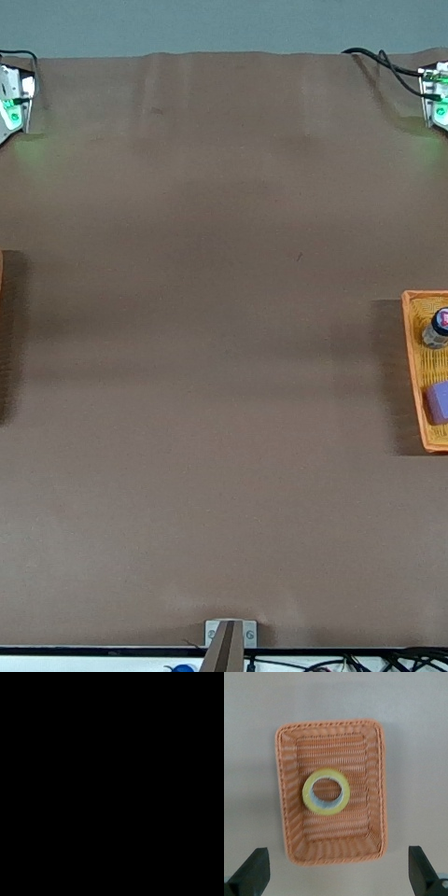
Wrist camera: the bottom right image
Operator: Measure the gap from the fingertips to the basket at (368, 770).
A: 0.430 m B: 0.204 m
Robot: A: 0.430 m
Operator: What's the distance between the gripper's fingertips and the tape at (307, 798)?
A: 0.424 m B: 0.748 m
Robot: A: 0.424 m
